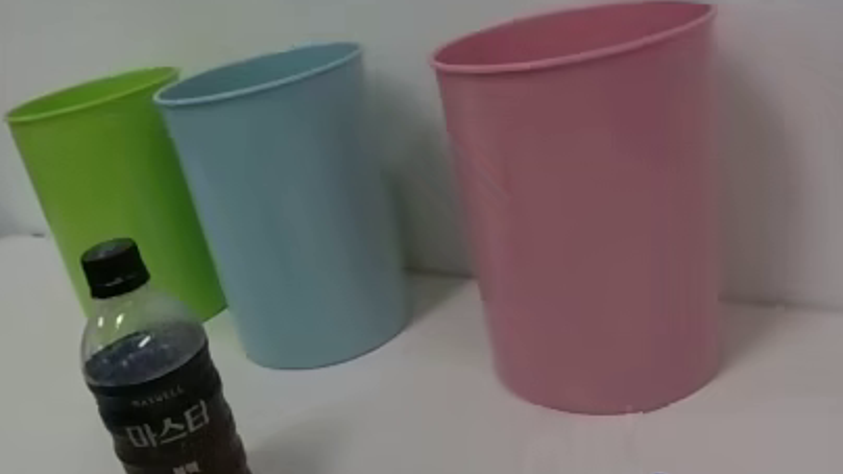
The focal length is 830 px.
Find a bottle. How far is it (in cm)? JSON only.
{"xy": [153, 376], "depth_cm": 41.9}
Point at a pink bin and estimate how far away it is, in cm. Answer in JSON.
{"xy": [587, 176], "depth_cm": 44.0}
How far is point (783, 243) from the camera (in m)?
0.554
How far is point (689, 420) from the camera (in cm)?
48.1
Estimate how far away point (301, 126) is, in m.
0.564
